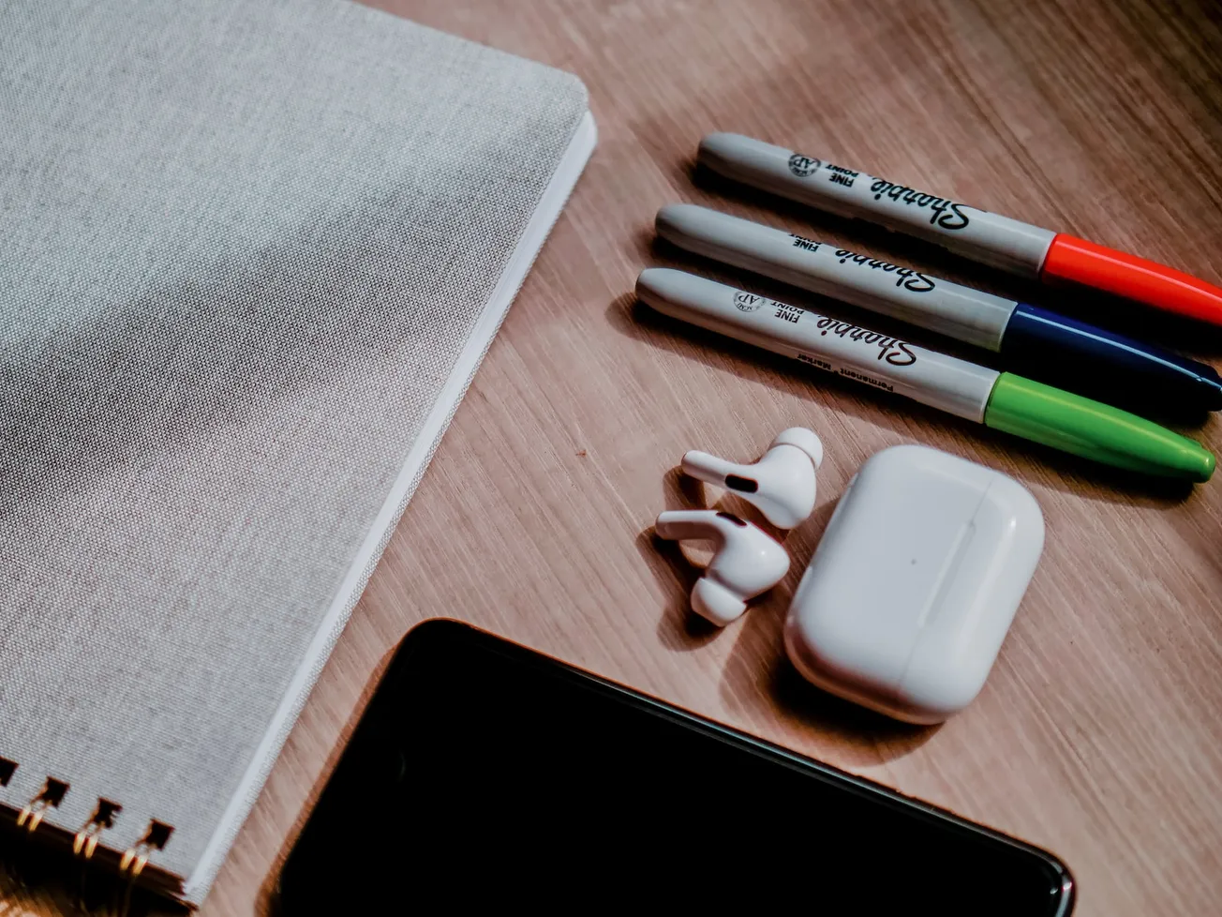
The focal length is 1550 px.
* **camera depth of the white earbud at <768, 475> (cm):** 34.5
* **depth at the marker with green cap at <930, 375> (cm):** 35.3
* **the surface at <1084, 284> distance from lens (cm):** 36.1
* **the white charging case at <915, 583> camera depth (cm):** 33.0
